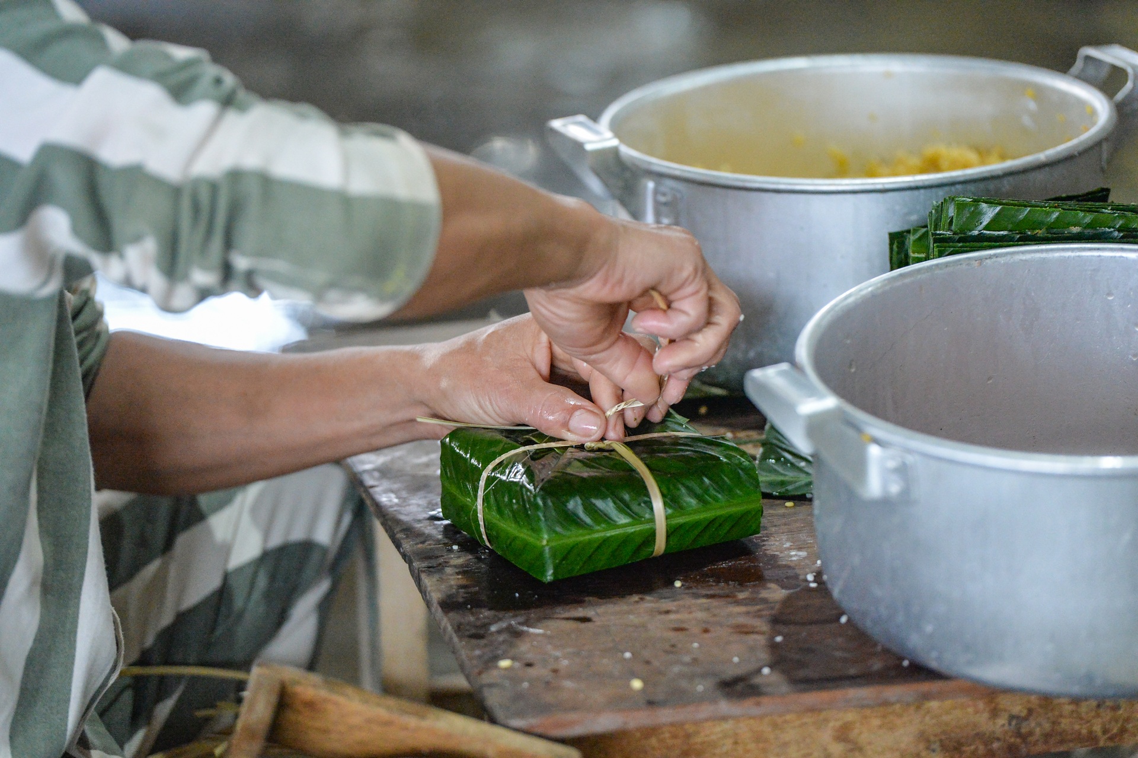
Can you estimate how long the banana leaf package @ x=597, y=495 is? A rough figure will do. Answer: Best guess, 20 cm.
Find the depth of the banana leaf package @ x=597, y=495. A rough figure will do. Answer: Estimated at 100 cm.
